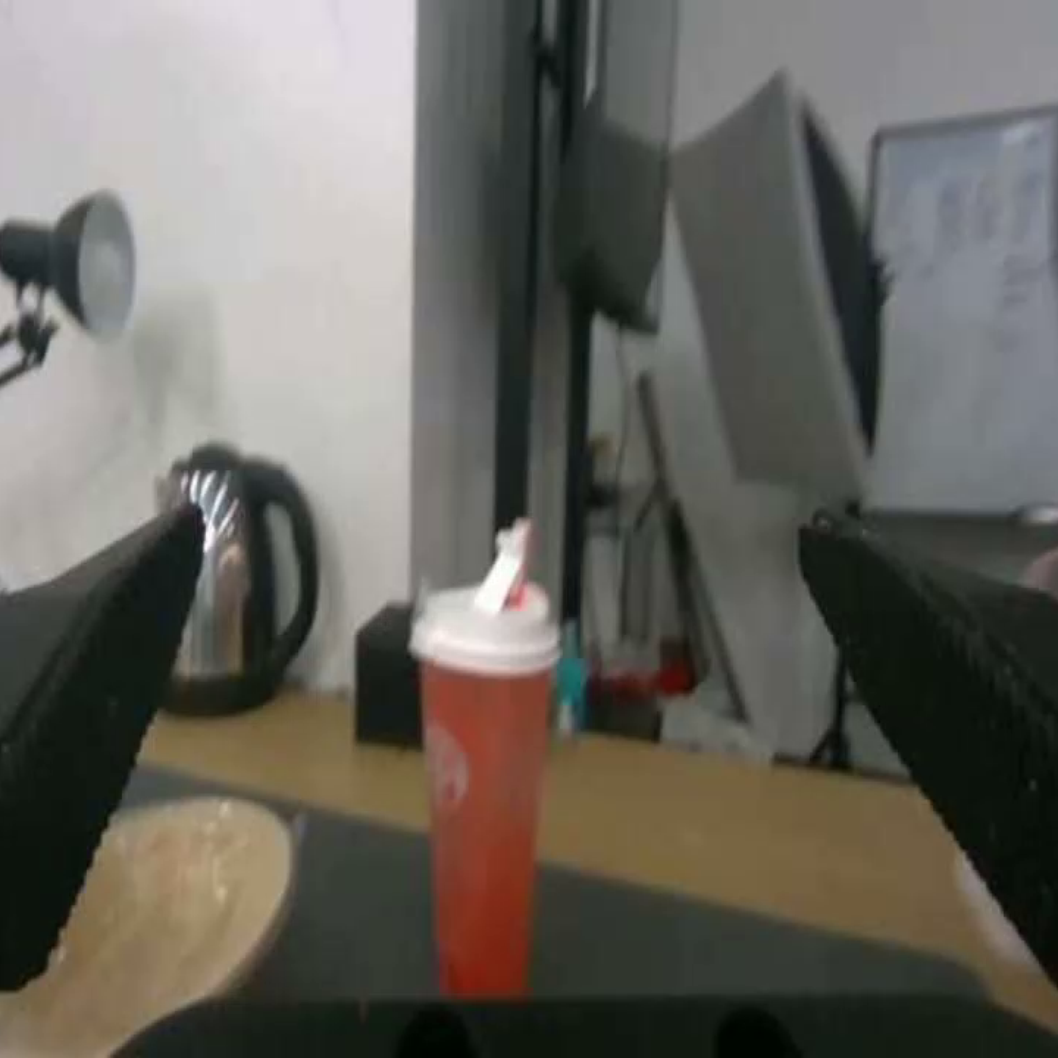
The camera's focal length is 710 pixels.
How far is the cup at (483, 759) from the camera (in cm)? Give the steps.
Physical size ≈ 7.0 cm
Endpoints: (426, 764), (546, 754)
Size in the image = √((546 − 426)² + (764 − 754)²) = 120 px
Depth = focal length × physical size / size in the image = 710 × 7.0 / 120 = 41.4 cm
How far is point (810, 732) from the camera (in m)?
2.92
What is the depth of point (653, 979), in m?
0.47
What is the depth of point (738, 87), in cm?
269.8
